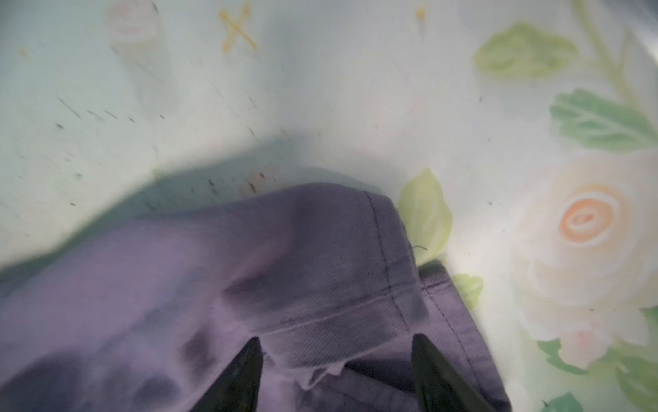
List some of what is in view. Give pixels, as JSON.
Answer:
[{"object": "hem", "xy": [385, 250]}]

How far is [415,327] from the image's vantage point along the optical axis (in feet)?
0.37

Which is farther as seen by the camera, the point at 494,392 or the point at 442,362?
the point at 494,392

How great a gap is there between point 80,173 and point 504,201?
269mm

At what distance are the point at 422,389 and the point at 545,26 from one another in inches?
6.14

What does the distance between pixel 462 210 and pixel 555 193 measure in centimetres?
4.4

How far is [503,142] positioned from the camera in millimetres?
116

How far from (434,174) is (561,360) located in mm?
122

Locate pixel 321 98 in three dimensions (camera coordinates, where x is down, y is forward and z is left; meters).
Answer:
(-0.057, 0.127, 0.004)

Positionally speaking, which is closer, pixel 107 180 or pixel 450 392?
pixel 450 392

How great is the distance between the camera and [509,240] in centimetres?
12.3

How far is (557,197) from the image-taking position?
0.12 meters

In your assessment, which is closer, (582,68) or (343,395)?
(582,68)

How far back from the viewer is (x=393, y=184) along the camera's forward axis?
0.421ft

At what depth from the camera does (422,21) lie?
11.3cm

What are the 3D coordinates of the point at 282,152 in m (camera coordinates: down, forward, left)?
(-0.031, 0.135, 0.027)

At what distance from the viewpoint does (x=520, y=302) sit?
128 mm

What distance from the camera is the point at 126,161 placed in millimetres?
153
